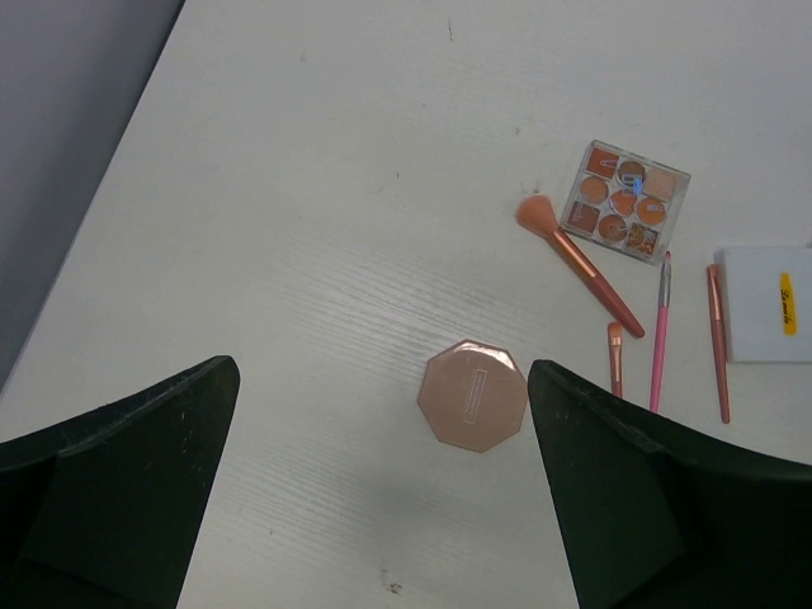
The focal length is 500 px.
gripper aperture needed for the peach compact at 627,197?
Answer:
Approx. 2.8 inches.
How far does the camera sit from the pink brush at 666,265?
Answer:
Approx. 12.9 inches.
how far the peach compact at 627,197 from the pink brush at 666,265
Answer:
Approx. 2.1 inches.
